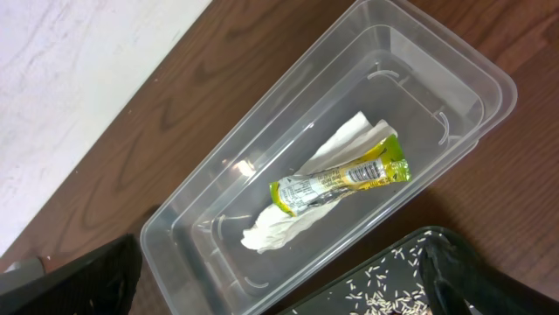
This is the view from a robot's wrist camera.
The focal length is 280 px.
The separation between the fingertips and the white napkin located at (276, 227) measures 21.7 cm.
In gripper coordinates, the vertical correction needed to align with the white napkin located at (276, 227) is 12.7 cm down.
